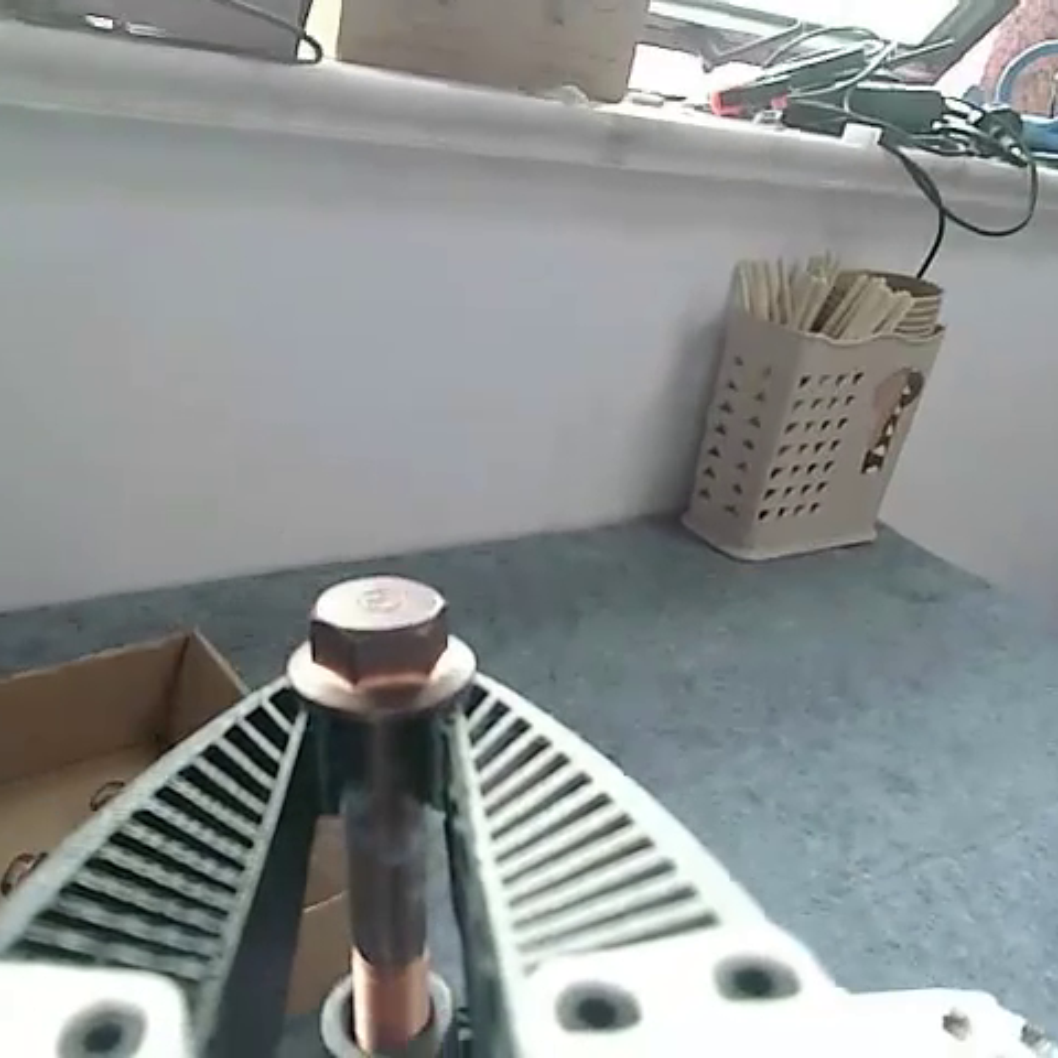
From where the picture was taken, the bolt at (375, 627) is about eleven centimetres away.
